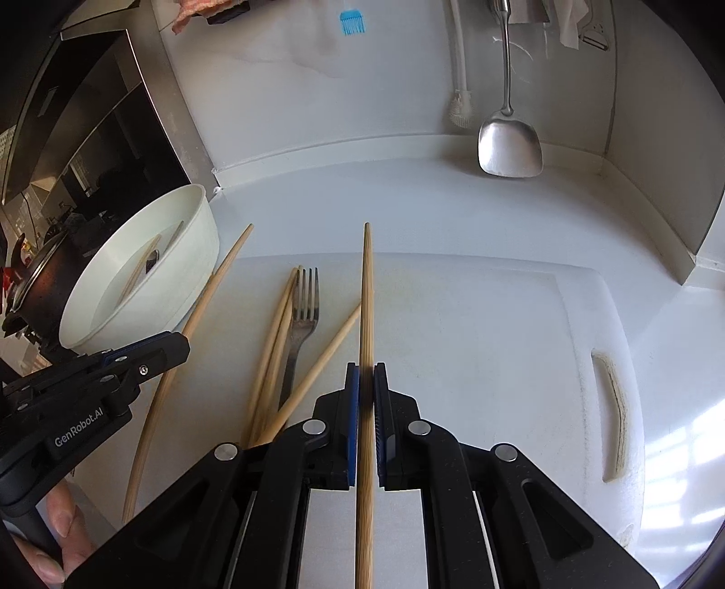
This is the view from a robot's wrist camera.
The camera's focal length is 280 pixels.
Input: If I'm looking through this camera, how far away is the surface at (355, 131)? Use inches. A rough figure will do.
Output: 15 in from the camera.
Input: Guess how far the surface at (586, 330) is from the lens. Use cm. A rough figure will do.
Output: Around 16 cm.
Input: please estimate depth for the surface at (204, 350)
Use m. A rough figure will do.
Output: The depth is 0.22 m.
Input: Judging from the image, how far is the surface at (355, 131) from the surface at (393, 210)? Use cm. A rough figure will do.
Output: That's roughly 20 cm.
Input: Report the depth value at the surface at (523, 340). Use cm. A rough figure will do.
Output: It's about 17 cm away.
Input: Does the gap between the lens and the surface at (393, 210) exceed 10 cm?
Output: yep
